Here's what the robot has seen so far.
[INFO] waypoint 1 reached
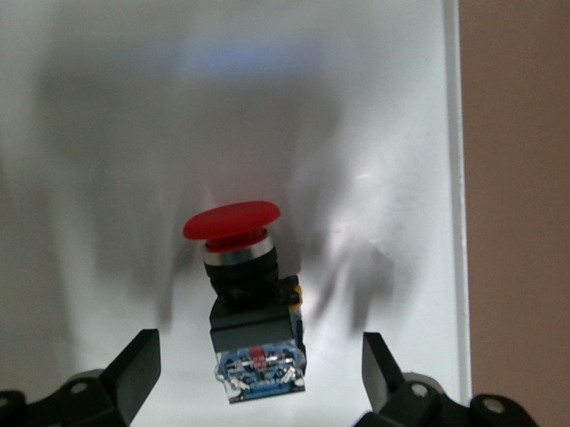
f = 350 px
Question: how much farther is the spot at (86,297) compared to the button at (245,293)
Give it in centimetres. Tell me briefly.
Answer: Estimated 3.0 cm.

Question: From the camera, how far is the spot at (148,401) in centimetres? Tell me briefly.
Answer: The depth is 18.3 cm.

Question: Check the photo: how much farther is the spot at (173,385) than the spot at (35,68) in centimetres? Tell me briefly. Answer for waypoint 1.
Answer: 2.7 cm, approximately.

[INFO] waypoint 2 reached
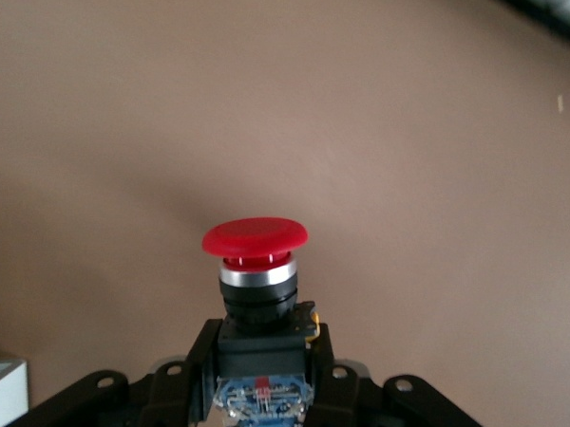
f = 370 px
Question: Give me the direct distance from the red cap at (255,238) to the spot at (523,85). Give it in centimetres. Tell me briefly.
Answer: Looks like 40.6 cm.

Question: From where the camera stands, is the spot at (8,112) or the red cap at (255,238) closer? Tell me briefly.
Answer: The red cap at (255,238) is closer.

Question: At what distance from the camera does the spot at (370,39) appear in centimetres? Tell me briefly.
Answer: Around 38.9 cm.

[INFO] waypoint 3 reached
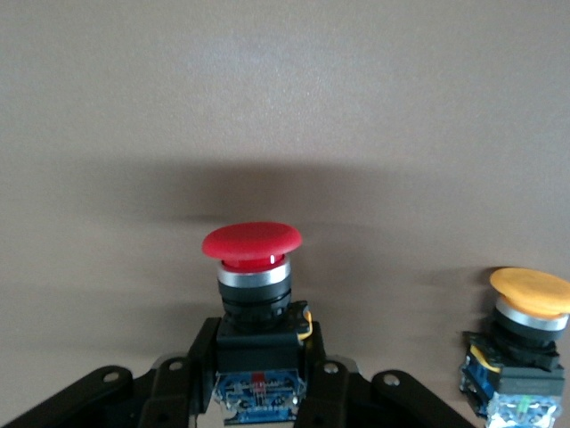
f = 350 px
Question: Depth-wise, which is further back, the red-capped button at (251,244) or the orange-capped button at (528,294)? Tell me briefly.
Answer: The orange-capped button is more distant.

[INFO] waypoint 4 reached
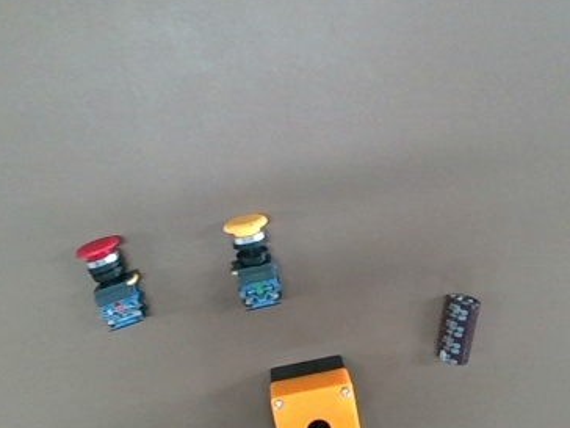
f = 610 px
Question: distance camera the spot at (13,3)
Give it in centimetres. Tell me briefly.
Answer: The camera is 51.0 cm from the spot at (13,3).

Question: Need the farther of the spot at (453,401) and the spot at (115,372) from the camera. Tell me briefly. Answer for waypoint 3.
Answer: That would be the spot at (453,401).

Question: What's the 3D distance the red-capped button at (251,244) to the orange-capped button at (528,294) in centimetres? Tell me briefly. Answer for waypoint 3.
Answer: ~13.2 cm

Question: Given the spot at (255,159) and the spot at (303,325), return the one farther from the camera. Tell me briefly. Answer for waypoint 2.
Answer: My answer is the spot at (255,159).

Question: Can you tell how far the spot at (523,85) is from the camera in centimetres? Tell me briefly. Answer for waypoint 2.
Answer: Roughly 39.5 cm from the viewpoint.

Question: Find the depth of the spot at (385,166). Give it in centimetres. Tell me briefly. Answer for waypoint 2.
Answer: It's roughly 40.3 cm from the lens.

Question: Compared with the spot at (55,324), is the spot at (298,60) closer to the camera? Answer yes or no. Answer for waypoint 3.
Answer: yes

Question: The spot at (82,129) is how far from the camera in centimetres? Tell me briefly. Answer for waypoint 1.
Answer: 15.9 cm from the camera.

